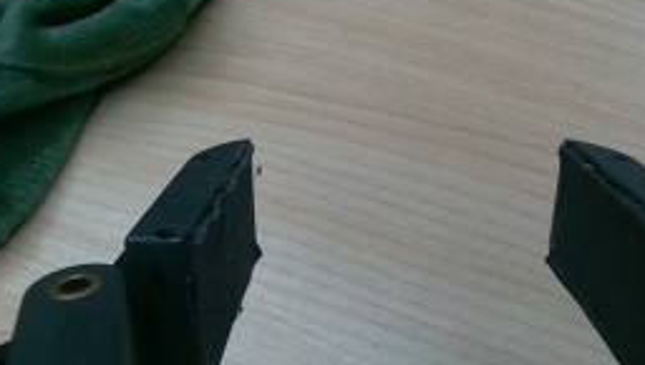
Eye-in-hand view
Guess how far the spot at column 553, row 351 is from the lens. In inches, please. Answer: 5.5 inches.
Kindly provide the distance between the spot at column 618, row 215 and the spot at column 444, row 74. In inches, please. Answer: 5.0 inches.
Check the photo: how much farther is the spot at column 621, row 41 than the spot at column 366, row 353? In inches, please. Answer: 2.2 inches.
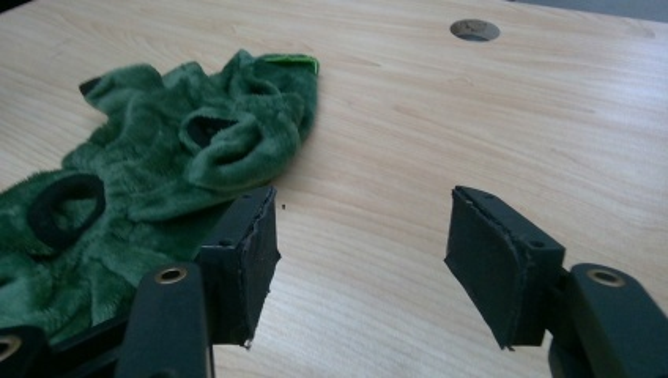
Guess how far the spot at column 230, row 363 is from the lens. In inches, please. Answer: 6.2 inches.
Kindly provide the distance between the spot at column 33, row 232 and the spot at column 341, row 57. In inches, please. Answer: 10.5 inches.
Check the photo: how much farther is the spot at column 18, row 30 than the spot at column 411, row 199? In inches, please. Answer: 7.4 inches.
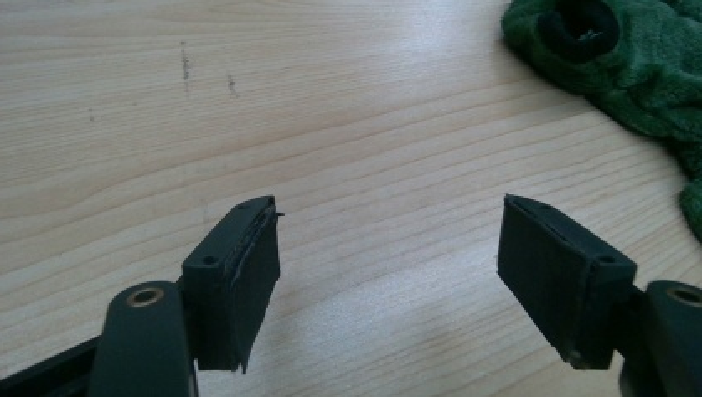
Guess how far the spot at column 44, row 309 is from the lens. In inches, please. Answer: 4.9 inches.
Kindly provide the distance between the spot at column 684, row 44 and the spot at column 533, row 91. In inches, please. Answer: 2.7 inches.
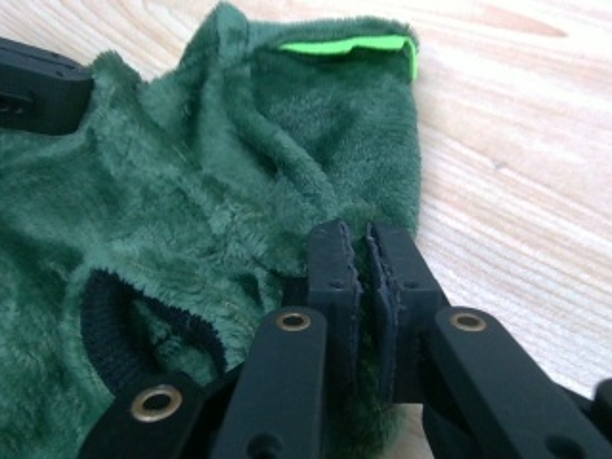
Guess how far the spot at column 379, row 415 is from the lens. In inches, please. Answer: 3.3 inches.
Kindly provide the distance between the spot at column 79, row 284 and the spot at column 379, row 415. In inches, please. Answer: 2.7 inches.
